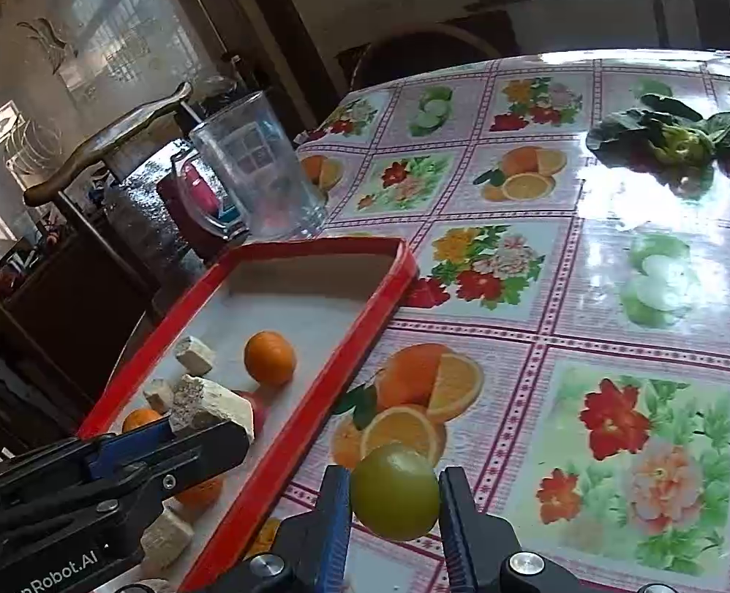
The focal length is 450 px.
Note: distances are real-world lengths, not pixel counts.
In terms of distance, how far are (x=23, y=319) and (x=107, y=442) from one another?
1.180 m

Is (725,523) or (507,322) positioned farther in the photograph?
(507,322)

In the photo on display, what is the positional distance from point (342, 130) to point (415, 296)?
0.319 m

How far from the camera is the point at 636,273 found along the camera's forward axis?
0.235 metres

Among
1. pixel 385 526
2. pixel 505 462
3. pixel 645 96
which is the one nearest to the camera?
pixel 385 526

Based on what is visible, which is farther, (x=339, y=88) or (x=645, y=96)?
(x=339, y=88)

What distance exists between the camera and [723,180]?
25.9cm

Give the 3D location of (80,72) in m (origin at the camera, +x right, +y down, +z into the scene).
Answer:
(-1.028, -0.854, 1.246)

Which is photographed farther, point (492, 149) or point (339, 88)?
point (339, 88)

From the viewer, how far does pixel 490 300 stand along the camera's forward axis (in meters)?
0.267

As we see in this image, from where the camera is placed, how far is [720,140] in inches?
10.82

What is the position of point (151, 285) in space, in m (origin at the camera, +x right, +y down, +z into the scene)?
(-0.412, -0.032, 0.805)

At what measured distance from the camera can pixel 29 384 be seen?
1.017 m

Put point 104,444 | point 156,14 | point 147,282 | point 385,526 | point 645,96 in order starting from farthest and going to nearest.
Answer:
1. point 156,14
2. point 147,282
3. point 645,96
4. point 104,444
5. point 385,526

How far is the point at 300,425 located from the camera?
222mm

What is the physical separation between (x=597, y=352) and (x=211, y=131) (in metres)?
0.364

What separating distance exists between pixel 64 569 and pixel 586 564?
175 mm

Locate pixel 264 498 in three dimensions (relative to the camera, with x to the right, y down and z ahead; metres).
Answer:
(-0.051, 0.098, 0.203)

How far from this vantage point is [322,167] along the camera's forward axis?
51.3 centimetres

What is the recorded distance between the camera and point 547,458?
0.575ft

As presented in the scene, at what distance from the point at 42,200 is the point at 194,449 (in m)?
0.755

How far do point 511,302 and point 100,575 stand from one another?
244 mm

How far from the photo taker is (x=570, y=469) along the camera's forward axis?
0.166m
